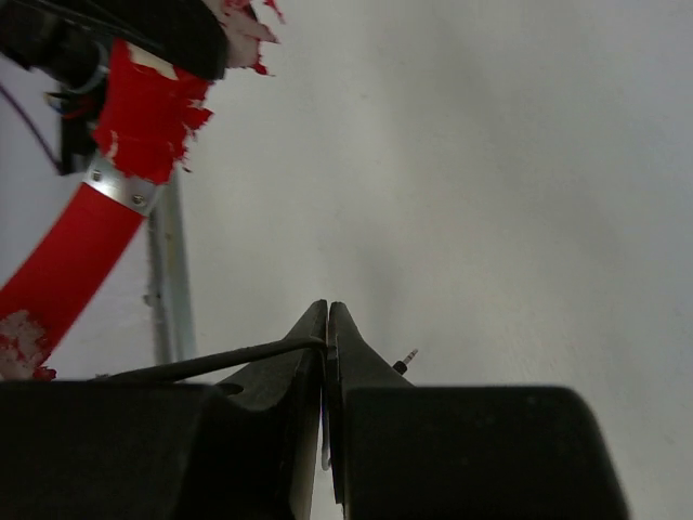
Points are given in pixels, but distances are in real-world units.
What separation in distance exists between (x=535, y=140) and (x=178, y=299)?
340 mm

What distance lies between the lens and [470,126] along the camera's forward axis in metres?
0.342

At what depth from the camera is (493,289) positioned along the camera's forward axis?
0.310 metres

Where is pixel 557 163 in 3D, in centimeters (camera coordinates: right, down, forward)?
(15.7, -7.7, 31.4)

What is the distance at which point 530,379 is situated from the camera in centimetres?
28.9

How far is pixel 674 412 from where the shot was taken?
0.852ft

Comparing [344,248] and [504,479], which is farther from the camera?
[344,248]

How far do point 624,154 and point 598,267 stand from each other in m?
0.085

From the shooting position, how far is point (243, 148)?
411 millimetres

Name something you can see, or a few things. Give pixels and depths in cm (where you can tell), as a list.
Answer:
- red headband (76, 260): 14.4 cm
- thin black cable (195, 363)

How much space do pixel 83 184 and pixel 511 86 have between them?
317 millimetres

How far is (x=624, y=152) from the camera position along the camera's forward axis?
0.986ft

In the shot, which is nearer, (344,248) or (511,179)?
(511,179)

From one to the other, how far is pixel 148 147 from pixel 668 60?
359 millimetres

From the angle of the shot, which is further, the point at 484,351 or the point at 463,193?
the point at 463,193

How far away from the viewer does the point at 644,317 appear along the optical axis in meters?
0.275

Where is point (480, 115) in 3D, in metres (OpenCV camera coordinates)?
(0.108, -0.122, 0.341)

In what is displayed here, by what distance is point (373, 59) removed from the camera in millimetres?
385
